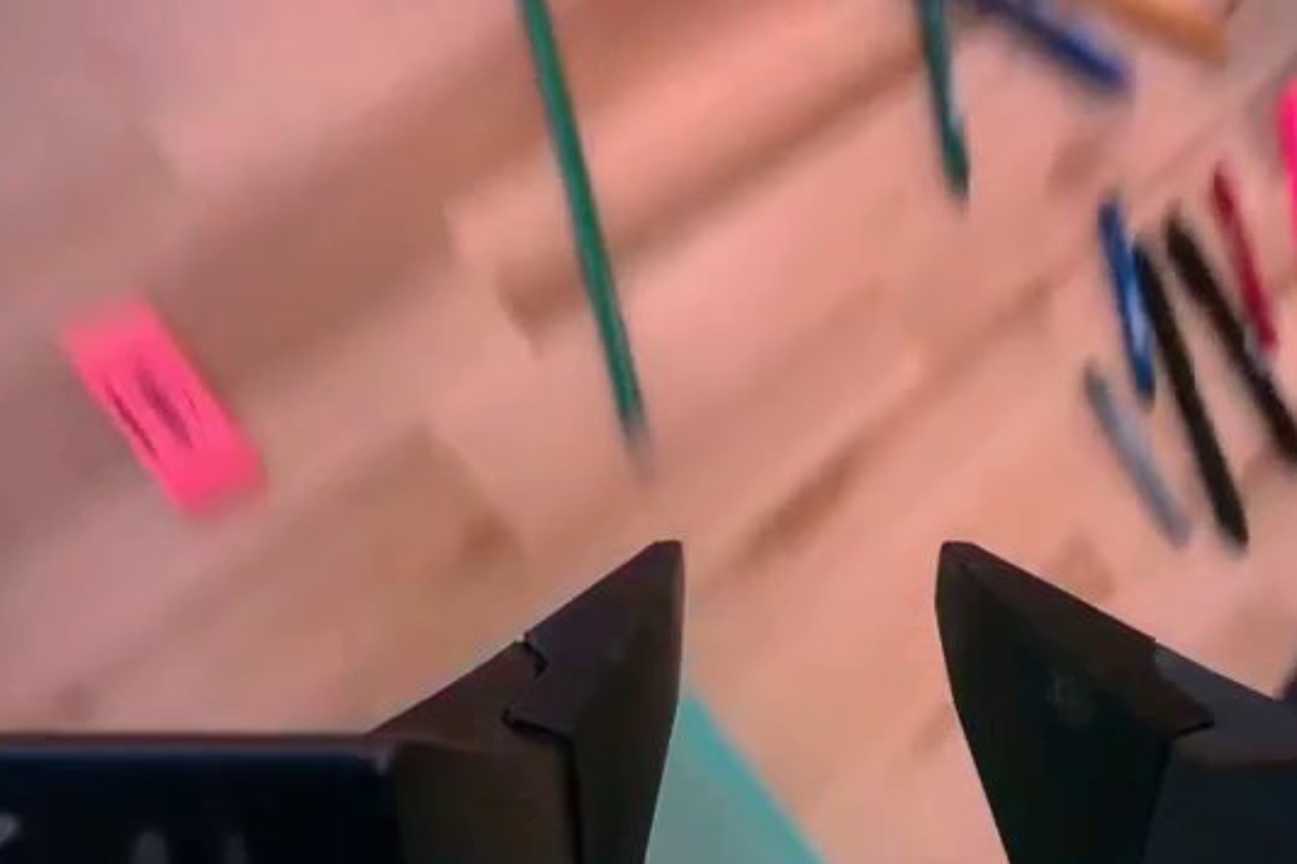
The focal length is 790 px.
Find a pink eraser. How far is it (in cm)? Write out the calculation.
Location: (139, 376)
Endpoints: (99, 320), (229, 499)
Apparent size = √((229 − 99)² + (499 − 320)²) = 221 px
Real size ≈ 5.6 cm
Distance from the camera = focal length × real size / apparent size = 790 × 5.6 / 221 = 20.0 cm
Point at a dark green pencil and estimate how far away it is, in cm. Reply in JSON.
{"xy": [592, 247], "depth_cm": 24.9}
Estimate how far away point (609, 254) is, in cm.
25.2
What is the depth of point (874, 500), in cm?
28.6
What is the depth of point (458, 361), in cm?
23.4
